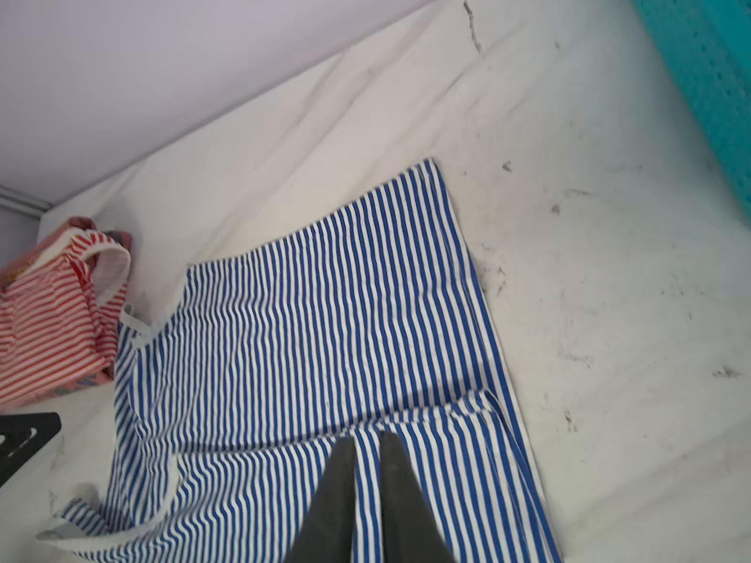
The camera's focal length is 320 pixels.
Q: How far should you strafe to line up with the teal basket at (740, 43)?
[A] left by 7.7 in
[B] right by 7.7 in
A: B
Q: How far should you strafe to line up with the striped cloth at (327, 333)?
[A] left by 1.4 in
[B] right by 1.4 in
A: A
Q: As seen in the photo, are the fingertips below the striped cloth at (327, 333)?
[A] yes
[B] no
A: A
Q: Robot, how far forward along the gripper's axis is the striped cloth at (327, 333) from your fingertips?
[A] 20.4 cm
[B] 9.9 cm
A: A
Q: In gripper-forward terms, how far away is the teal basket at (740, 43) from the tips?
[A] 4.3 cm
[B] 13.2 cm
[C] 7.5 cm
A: B
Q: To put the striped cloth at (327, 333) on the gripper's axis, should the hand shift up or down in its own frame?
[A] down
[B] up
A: A
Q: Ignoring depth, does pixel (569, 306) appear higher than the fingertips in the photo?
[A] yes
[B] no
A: A
